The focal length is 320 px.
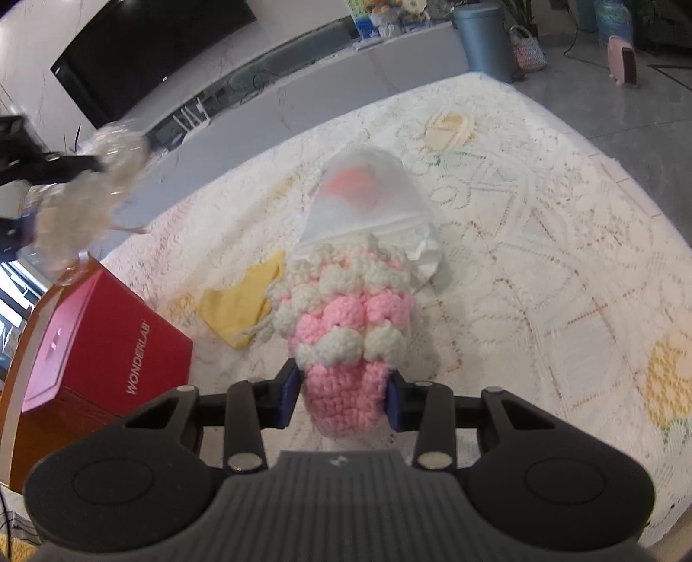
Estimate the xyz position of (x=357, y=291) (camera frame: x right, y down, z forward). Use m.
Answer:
(0.006, 0.001, 0.128)

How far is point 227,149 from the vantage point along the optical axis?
62.49 inches

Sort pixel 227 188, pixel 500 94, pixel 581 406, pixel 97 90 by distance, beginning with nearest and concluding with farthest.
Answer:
pixel 581 406
pixel 500 94
pixel 227 188
pixel 97 90

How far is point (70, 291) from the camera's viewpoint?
0.874 ft

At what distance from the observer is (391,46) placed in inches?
48.32

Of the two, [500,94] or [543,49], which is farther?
[543,49]

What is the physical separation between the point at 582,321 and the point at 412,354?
0.365ft

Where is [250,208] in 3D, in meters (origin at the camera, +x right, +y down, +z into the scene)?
(-0.115, -0.103, 0.392)

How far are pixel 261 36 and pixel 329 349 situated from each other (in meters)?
1.887

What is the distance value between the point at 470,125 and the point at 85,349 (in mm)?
423

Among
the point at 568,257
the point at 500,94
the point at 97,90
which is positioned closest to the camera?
the point at 568,257

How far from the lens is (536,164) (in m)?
0.242

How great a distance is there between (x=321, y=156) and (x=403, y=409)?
0.374 m

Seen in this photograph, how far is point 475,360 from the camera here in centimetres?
17.7

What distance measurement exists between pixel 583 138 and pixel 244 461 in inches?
14.97

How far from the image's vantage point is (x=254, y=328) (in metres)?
0.259

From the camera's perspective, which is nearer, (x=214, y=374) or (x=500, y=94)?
(x=214, y=374)

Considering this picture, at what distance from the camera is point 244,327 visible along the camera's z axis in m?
0.264

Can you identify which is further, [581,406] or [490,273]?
[490,273]

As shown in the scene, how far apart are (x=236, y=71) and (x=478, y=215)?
1.840 metres

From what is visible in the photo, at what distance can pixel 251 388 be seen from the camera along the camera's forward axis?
0.097m

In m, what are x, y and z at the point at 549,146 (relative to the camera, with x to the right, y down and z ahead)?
(0.200, -0.138, 0.244)

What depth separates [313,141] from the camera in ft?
1.465
